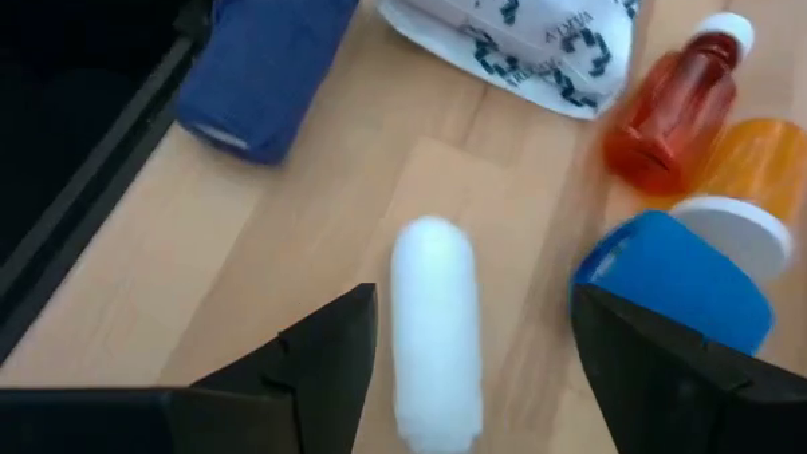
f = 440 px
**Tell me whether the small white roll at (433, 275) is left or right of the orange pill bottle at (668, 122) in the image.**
Left.

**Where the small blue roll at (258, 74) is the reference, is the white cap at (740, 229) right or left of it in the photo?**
Right.

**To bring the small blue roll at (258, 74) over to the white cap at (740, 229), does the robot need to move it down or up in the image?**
Down.

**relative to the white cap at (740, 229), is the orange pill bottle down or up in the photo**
Up.

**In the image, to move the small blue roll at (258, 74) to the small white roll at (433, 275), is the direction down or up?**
Down.

